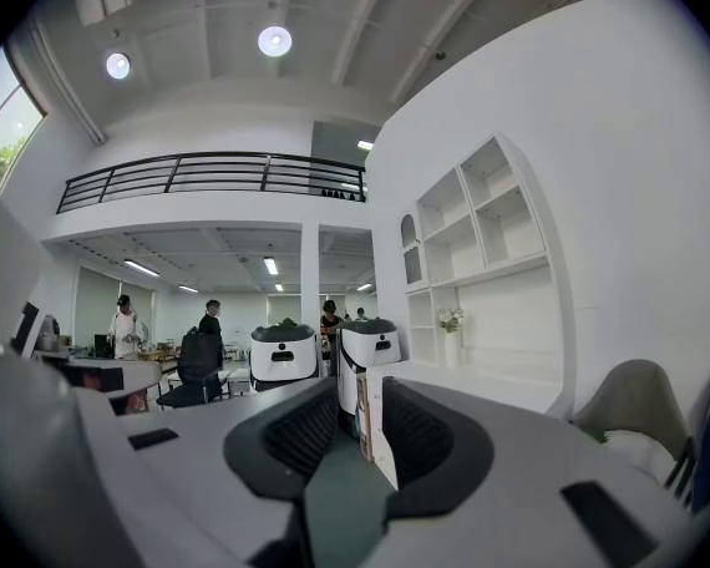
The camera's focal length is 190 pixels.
The camera is separated from the point at (253, 350) by 4.3 feet.
The real-world distance between the point at (410, 238) and the point at (430, 282) is approximately 1.2 feet.
For the point at (410, 238) versus the point at (253, 308), the deeper object is the point at (253, 308).
Checking the point at (354, 192) against the point at (454, 237), the one with less depth is the point at (454, 237).
The camera is separated from the point at (244, 329) by 18.7 feet.
Relative to the camera, the point at (430, 282) sits at a depth of 3.8 feet.
Going straight from the point at (253, 350) to the point at (354, 192) covers 8.7 feet.
